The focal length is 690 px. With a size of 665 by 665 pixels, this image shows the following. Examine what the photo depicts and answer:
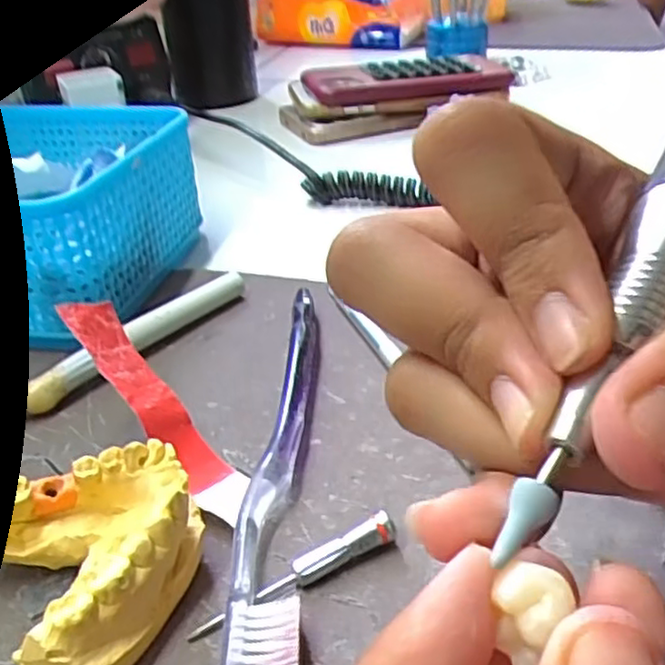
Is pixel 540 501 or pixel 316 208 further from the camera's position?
pixel 316 208

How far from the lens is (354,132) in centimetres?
48.6

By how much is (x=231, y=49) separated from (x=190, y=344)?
366mm

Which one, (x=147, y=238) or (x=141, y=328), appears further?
(x=147, y=238)

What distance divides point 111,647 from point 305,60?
27.05 inches

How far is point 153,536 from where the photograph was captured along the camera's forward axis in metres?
0.17

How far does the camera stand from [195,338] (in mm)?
286

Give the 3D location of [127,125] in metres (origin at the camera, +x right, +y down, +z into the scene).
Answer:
(-0.103, -0.104, 0.348)

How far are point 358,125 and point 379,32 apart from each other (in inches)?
10.94

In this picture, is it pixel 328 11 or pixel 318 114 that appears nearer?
pixel 318 114

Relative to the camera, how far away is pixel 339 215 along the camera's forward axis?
1.301ft

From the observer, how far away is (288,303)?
304 mm

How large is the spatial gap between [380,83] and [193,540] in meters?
0.39

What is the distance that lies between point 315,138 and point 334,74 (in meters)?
0.06

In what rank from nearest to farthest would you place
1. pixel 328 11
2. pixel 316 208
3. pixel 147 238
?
pixel 147 238
pixel 316 208
pixel 328 11

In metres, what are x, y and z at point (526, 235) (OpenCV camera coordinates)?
(0.029, -0.015, 0.105)

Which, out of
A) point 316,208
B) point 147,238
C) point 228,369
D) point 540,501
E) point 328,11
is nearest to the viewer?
point 540,501

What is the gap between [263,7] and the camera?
2.447 ft

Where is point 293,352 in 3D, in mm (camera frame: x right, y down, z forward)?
(-15, 7, 266)

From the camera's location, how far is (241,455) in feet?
0.75

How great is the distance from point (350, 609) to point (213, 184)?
1.060 ft

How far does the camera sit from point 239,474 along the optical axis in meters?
0.22

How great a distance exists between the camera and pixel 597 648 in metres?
0.08
